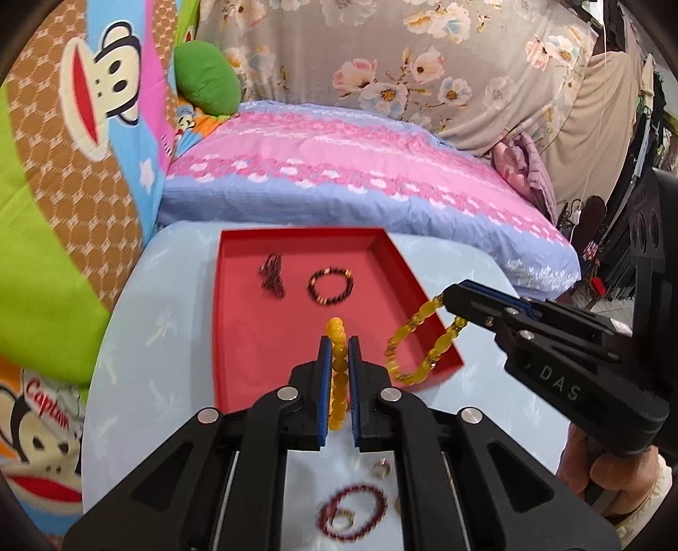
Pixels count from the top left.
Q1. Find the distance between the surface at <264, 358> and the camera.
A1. Approx. 10.1 in.

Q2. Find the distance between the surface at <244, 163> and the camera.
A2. Approx. 19.0 in.

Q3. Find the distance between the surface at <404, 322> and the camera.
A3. Approx. 12.9 in.

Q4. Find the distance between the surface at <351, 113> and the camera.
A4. Approx. 38.5 in.

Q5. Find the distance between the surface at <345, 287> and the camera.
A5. Approx. 13.9 in.

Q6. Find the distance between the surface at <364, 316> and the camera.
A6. Approx. 12.8 in.

